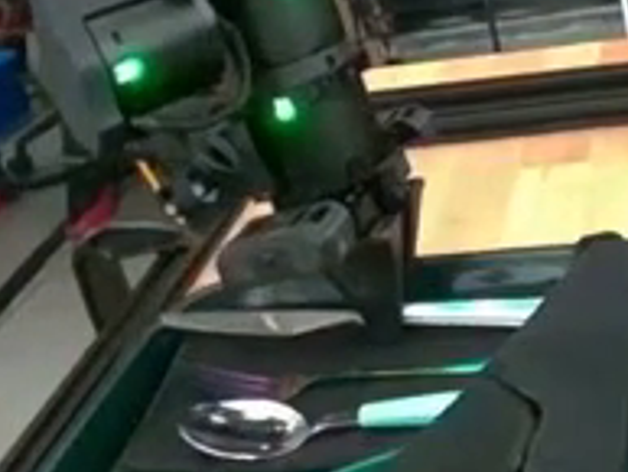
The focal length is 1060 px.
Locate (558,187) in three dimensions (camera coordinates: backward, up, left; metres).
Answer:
(-0.677, 0.031, -0.160)

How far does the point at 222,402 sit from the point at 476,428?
49.0 cm

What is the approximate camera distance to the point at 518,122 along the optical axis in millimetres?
762

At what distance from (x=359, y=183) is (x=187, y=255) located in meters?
0.190

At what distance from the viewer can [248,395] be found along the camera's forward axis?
55.1 centimetres

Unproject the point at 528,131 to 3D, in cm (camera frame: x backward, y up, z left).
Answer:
(-76.1, 7.6, -15.8)

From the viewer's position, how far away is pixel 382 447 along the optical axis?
0.492 meters

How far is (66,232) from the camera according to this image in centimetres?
280.6

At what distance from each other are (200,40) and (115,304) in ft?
0.897

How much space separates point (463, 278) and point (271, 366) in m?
0.112

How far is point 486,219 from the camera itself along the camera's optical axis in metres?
0.668

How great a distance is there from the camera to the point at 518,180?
0.700 m

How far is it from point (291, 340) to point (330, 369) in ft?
0.132

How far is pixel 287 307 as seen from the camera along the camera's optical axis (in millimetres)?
576

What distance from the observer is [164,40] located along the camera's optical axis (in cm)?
49.4

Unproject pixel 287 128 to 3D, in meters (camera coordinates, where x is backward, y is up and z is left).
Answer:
(-0.518, 0.052, 0.011)

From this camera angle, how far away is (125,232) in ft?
2.302
